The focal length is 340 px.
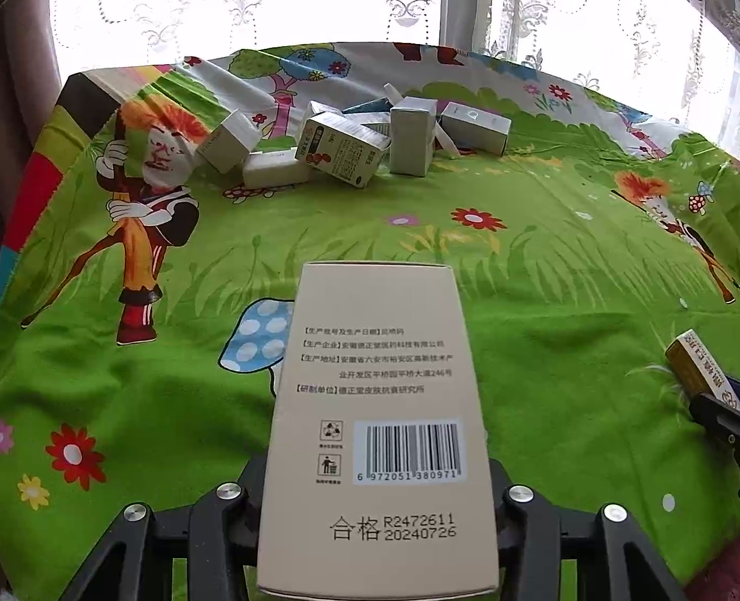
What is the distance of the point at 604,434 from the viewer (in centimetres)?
11.8

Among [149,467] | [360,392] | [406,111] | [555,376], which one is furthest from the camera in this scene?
[406,111]

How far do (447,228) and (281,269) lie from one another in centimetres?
11.8

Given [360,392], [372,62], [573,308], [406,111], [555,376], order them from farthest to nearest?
[372,62], [406,111], [573,308], [555,376], [360,392]

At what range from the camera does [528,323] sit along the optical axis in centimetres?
16.3

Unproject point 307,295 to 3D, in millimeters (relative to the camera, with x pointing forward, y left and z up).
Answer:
(100, 19, 2)

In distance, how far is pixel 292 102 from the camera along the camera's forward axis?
379 mm

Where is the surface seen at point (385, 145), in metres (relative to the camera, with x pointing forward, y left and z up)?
(0.260, -0.013, 0.130)

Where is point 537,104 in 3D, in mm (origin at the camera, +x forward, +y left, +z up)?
(422, -262, 324)

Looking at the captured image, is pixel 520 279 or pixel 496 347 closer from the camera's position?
pixel 496 347

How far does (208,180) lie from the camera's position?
0.903 ft

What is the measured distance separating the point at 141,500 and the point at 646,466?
0.227 metres

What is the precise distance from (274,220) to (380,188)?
0.095 metres

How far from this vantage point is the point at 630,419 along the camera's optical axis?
122 millimetres

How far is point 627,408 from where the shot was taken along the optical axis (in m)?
0.126

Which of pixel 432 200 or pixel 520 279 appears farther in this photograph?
pixel 432 200

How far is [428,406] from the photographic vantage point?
0.075 m

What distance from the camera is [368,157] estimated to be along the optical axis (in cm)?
25.6

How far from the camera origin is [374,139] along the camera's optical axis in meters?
0.260

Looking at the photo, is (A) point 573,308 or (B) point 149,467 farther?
(A) point 573,308

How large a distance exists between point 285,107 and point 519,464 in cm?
43.2

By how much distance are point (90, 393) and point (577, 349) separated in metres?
0.251

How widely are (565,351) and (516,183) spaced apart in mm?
219
